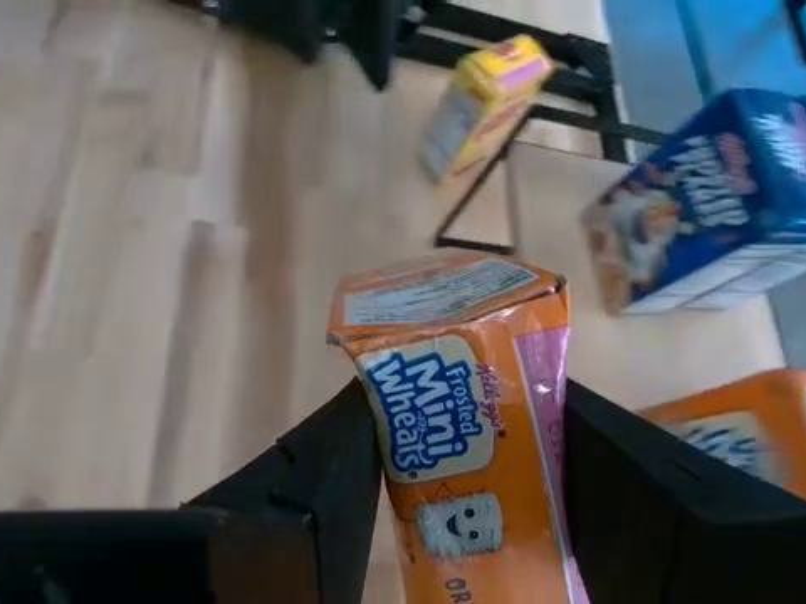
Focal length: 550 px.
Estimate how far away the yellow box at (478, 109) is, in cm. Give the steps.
True size ≈ 14.2 cm
Edge pixels: (435, 180), (524, 35)
Size in the image = √((524 - 435)² + (180 - 35)²) = 170 px
Depth = focal length × true size / size in the image = 550 × 14.2 / 170 = 45.9 cm
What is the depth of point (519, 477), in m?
0.089
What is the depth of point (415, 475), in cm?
8.8
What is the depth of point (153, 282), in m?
0.401
